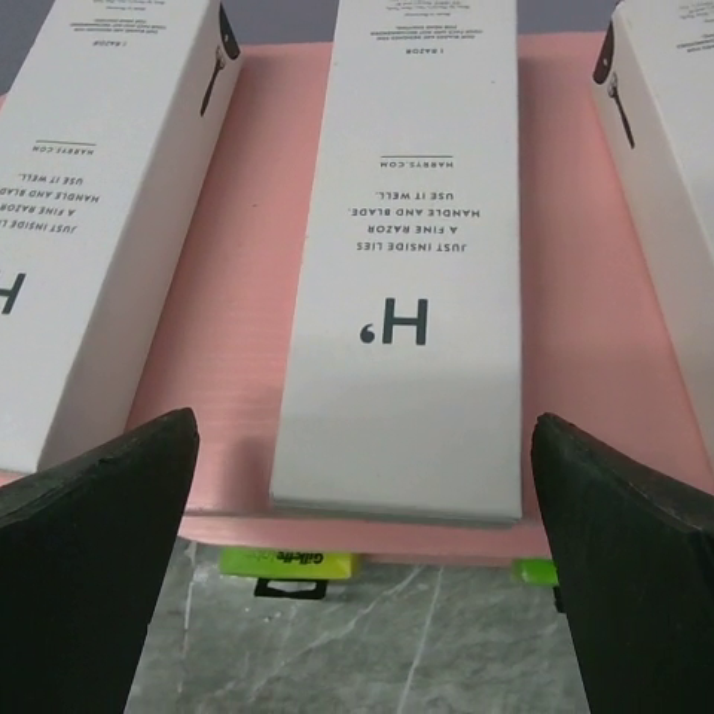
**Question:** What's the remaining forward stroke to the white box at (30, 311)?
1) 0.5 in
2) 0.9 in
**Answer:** 2) 0.9 in

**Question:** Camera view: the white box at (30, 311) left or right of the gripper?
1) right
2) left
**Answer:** 2) left

